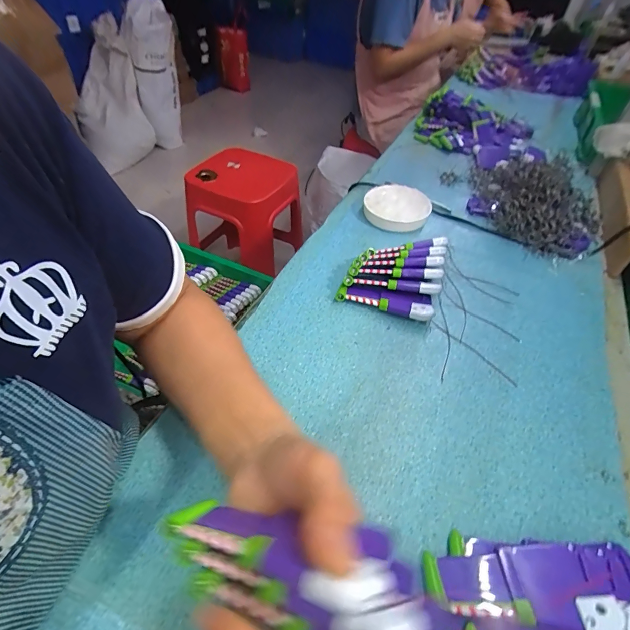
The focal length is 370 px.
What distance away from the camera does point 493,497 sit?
32.4 centimetres

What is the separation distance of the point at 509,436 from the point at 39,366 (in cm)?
38.8

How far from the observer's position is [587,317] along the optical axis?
492 mm

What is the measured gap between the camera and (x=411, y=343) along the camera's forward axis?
0.439m

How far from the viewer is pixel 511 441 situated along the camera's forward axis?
1.183ft

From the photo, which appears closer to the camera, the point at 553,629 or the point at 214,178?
the point at 553,629

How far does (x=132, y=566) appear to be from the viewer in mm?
276

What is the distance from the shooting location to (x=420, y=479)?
331 mm

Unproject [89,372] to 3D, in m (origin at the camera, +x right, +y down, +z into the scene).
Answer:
(-0.135, 0.035, 0.221)

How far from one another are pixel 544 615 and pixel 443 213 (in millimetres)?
561

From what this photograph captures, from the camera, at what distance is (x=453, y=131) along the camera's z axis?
880 mm

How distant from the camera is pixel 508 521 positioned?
1.024ft

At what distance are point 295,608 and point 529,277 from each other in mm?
540

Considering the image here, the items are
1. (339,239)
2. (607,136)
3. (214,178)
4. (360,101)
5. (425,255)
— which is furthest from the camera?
(360,101)

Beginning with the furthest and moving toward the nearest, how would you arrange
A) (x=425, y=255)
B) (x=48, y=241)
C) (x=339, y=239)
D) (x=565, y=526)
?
(x=339, y=239) > (x=425, y=255) > (x=565, y=526) > (x=48, y=241)

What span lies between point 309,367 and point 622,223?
0.591 m

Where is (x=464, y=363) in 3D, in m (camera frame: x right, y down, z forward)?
(0.171, 0.056, 0.422)

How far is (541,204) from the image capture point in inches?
23.78

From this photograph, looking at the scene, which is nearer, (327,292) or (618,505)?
(618,505)

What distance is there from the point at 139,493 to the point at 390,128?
1.525 meters

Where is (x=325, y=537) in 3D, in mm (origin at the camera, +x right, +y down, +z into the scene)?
(5, 94, 156)

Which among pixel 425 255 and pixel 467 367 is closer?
pixel 467 367

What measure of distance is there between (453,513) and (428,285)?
0.252 metres
